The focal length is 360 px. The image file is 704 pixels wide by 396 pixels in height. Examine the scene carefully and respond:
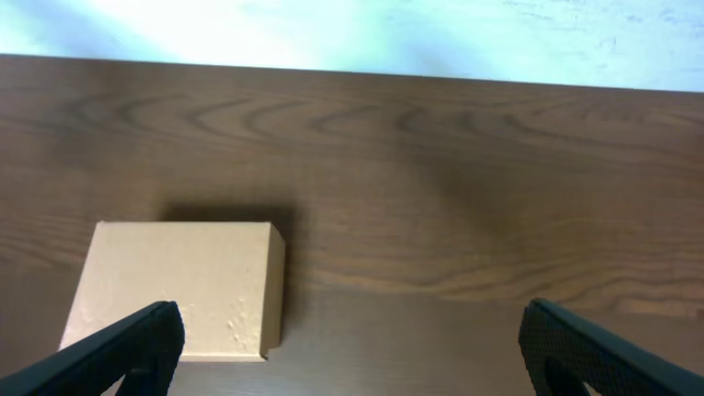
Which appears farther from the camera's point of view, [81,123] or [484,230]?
[81,123]

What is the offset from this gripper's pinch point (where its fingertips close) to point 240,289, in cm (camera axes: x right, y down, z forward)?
(-11.2, 6.1, 27.3)

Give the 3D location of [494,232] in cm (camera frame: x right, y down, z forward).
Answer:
(20.0, 5.0, 49.0)

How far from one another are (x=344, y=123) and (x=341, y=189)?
0.365ft

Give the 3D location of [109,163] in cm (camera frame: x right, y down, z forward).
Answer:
(-36.4, -5.0, 53.8)

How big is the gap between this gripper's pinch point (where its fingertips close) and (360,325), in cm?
37.7

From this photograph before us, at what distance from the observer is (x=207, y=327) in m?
0.353

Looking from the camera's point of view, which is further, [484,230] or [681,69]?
[681,69]

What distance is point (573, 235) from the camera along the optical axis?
19.14 inches

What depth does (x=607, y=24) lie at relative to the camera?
0.468 meters

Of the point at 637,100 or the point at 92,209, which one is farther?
the point at 637,100

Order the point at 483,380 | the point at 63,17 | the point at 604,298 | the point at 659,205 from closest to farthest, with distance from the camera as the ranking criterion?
1. the point at 483,380
2. the point at 604,298
3. the point at 659,205
4. the point at 63,17

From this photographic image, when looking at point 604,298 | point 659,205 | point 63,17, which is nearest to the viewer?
point 604,298

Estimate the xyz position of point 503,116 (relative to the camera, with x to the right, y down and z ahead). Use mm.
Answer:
(242, -126, 558)

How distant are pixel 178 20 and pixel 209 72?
0.311 ft

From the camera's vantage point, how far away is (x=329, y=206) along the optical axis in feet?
1.666

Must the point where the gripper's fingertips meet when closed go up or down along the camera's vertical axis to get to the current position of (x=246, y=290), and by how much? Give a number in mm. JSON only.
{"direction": "down", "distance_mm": 62}

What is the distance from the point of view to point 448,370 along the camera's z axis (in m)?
0.429

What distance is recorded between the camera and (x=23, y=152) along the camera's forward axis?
21.52 inches

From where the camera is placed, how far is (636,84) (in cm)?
56.5

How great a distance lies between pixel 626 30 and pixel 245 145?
55.3cm

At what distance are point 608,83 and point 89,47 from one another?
854 mm

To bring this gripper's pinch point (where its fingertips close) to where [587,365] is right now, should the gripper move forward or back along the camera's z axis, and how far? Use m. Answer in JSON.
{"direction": "back", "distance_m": 0.026}

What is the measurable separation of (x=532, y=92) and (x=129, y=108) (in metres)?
0.654

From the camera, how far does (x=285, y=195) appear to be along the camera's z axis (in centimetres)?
51.5

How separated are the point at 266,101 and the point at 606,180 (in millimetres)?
528

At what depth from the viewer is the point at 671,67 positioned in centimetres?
52.8
